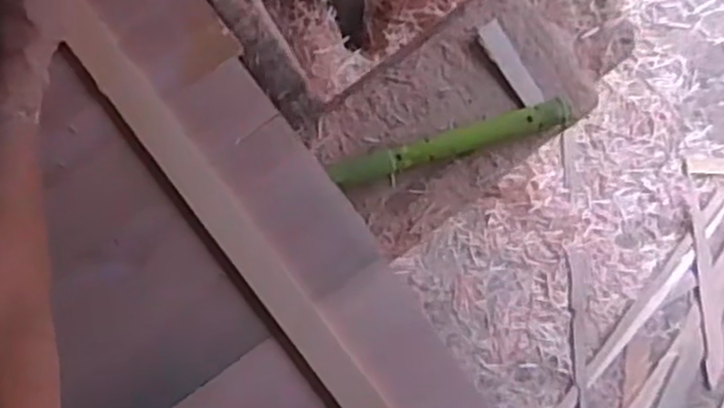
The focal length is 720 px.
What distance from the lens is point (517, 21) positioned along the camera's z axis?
64.0 centimetres

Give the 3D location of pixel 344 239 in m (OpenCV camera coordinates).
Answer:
(-0.016, 0.028, 0.555)

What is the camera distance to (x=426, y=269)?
1.34m

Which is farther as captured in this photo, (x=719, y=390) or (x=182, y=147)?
(x=719, y=390)

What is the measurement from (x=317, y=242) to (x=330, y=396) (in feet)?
0.39

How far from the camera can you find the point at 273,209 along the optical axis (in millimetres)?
550

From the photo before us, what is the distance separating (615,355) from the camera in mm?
1388

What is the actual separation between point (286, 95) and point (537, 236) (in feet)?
2.51

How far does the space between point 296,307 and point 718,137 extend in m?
1.13

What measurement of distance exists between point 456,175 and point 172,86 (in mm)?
248

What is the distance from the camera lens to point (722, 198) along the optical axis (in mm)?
1423

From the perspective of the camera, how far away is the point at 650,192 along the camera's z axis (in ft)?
4.61

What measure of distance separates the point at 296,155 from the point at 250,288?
0.355 feet

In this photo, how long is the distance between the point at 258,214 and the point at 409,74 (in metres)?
0.18

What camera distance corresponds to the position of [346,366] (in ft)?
1.81

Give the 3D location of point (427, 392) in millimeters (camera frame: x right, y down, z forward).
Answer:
(48, 146, 562)

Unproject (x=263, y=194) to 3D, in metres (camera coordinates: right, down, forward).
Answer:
(-0.078, -0.007, 0.550)

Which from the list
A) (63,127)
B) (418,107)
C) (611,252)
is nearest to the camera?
(63,127)

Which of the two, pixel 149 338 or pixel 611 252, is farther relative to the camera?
pixel 611 252

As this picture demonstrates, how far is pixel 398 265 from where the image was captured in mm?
1345

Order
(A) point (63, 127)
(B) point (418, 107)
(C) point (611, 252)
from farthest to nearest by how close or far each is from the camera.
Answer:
1. (C) point (611, 252)
2. (B) point (418, 107)
3. (A) point (63, 127)

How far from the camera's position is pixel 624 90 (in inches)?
55.01

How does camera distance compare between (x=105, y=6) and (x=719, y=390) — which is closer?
(x=105, y=6)
